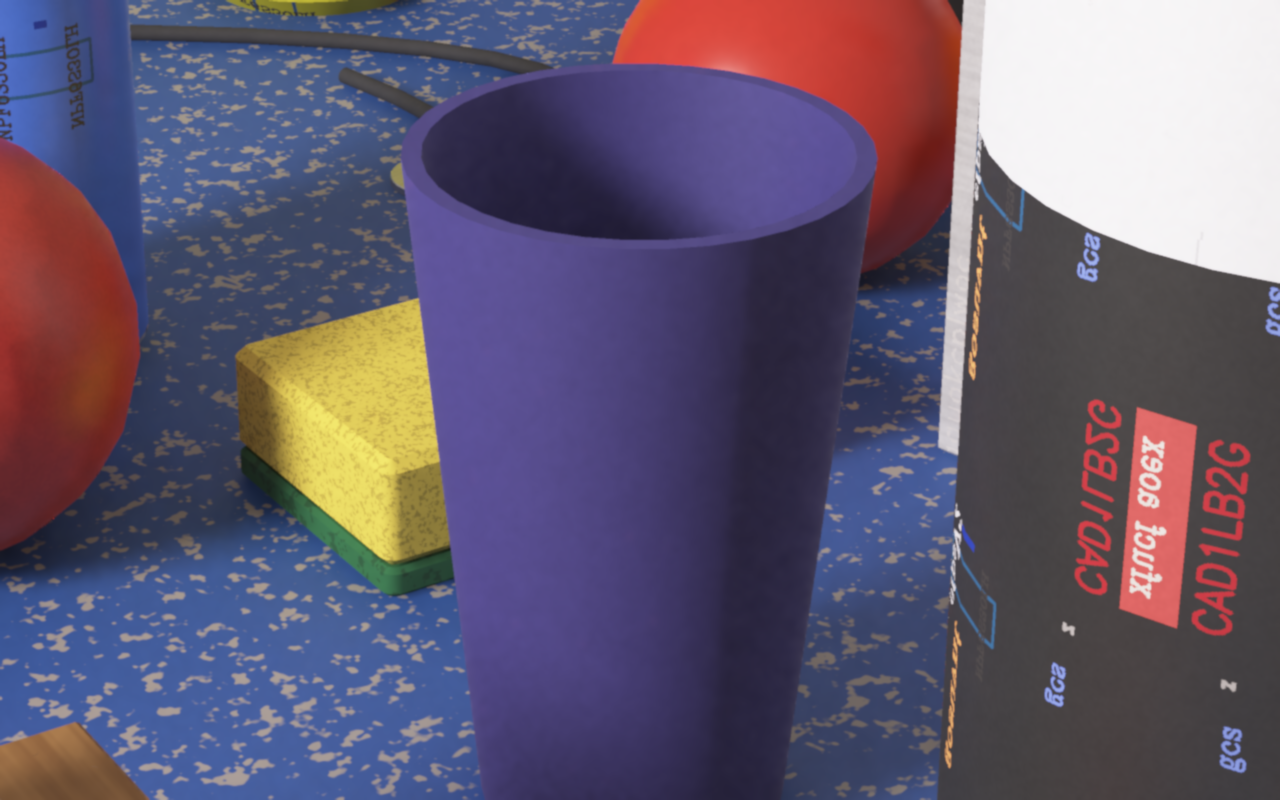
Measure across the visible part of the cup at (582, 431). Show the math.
Physical size ~ 6.0 cm
Endpoints: (436, 431), (836, 431)
Size in pixels = 836 - 436 = 400 px
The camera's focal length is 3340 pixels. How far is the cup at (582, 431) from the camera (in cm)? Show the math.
Depth = focal length * physical size / size in pixels = 3340 * 6.0 / 400 = 50.1 cm
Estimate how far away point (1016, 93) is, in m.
0.37
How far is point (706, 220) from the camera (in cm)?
53.0
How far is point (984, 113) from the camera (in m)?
0.39
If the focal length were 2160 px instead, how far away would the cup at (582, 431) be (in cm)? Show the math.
Depth = focal length * physical size / size in pixels = 2160 * 6.0 / 400 = 32.4 cm
